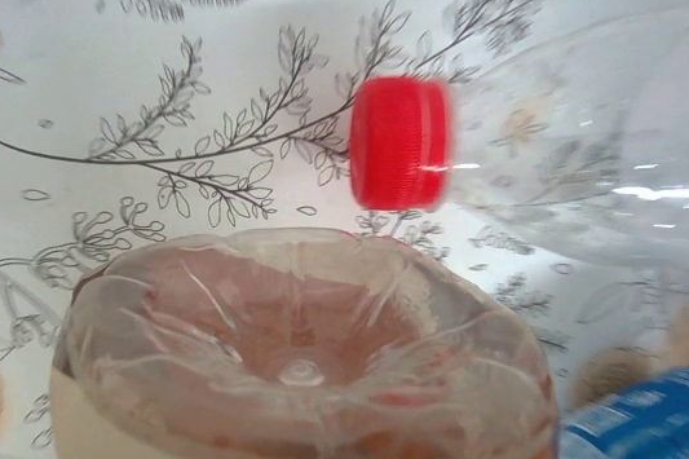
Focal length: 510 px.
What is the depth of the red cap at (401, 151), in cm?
11.7
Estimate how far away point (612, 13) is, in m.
0.149
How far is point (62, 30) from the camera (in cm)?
13.4
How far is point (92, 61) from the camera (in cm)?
13.6
